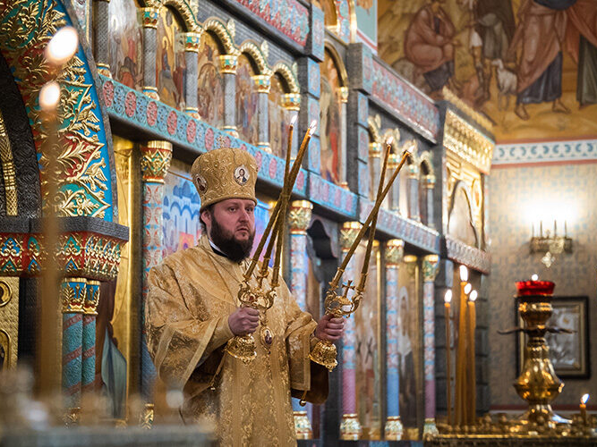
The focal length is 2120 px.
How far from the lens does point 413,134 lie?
30348 mm

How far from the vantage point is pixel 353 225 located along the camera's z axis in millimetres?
24604

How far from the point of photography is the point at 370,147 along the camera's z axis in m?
27.0

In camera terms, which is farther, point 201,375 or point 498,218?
point 498,218

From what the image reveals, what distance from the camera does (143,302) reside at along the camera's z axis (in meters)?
15.7

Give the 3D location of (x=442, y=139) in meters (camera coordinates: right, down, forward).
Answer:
(2.18, -1.28, 32.06)

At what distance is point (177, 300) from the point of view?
8820 millimetres

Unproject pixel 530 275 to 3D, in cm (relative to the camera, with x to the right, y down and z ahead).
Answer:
(407, 92, 3716)

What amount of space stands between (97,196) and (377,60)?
1404 cm

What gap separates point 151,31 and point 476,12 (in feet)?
72.1

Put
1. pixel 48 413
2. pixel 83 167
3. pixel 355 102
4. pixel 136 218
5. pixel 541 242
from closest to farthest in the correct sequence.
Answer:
pixel 48 413
pixel 83 167
pixel 136 218
pixel 355 102
pixel 541 242

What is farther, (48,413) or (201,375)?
(201,375)

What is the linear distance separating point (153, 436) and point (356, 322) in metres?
22.5

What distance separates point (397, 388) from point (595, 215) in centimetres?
939

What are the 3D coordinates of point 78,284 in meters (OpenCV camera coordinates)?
(-1.33, 0.37, 12.74)

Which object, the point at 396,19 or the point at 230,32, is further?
the point at 396,19

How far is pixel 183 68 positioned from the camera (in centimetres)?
1724

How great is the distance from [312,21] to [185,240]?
17.6ft

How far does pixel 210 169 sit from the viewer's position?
9.34 meters

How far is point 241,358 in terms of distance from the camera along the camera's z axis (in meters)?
8.25

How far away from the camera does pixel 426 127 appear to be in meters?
31.0

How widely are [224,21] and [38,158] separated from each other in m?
6.21

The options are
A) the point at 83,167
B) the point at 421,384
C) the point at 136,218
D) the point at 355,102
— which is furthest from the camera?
the point at 421,384
